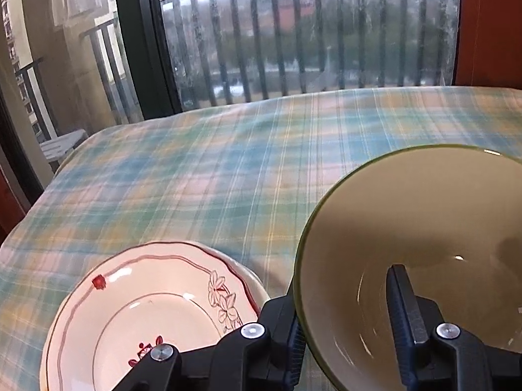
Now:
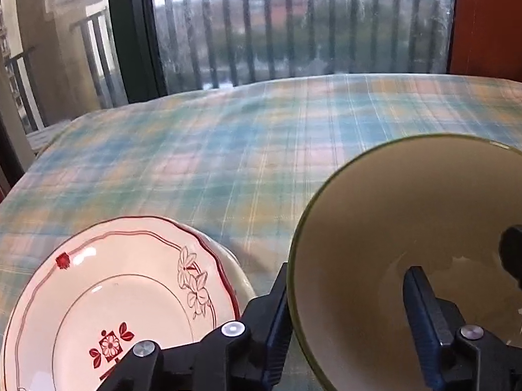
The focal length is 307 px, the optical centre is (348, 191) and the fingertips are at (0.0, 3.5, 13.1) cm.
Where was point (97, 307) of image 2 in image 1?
[134, 322]
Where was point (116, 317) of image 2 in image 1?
[152, 331]
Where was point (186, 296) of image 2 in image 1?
[217, 313]
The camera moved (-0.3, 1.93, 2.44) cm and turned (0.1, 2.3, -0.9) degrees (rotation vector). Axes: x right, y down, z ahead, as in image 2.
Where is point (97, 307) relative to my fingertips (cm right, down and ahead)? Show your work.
Same point in image 1: (134, 322)
Lens distortion: too large to triangulate
Estimated depth ≈ 14.6 cm
Right of the camera ≈ -17.1 cm
Down from the camera ≈ 7.9 cm
From the fingertips = (right, down, depth) − fingertips = (-17.1, 7.9, 14.6) − (0.0, 3.5, 13.1) = (-17.1, 4.4, 1.5) cm
Between the fingers? no
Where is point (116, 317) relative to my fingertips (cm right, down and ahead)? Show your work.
Same point in image 1: (152, 331)
Lens distortion: too large to triangulate
Estimated depth ≈ 14.3 cm
Right of the camera ≈ -14.9 cm
Down from the camera ≈ 8.1 cm
From the fingertips = (right, down, depth) − fingertips = (-14.9, 8.1, 14.3) − (0.0, 3.5, 13.1) = (-14.9, 4.6, 1.2) cm
Between the fingers? no
